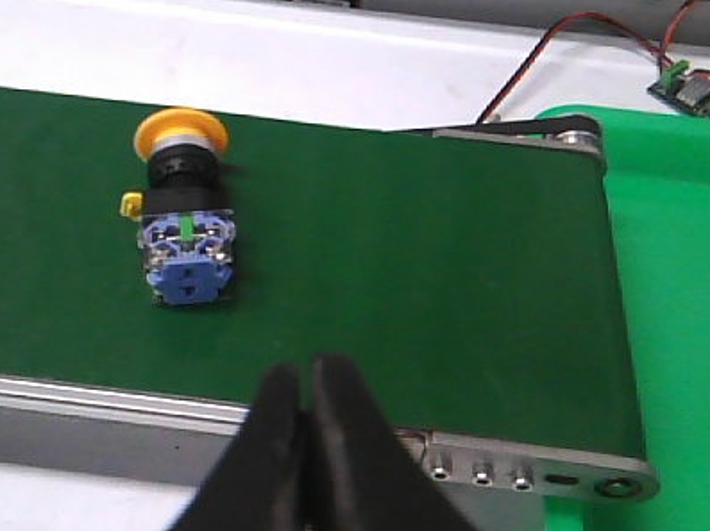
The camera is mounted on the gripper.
[INFO] camera range gap the spot at [446, 233] over the button at [185, 215] (millimetres): 58
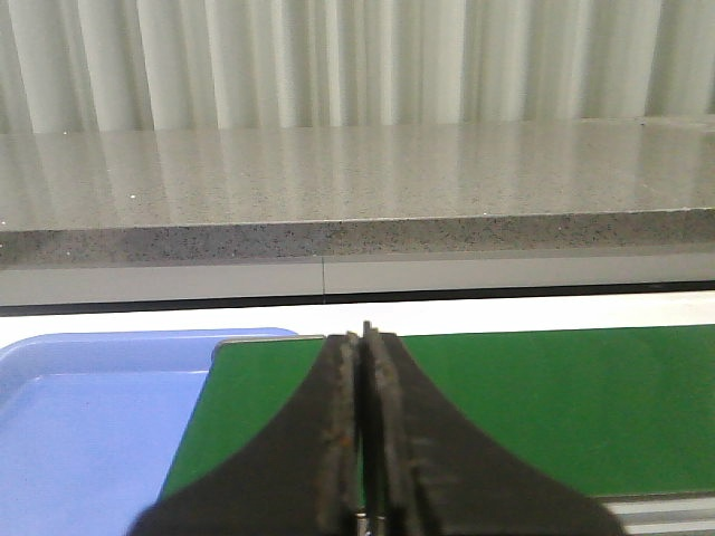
[INFO] camera range gap the spot at [531, 120] over the spot at [636, 509] (millimetres): 807
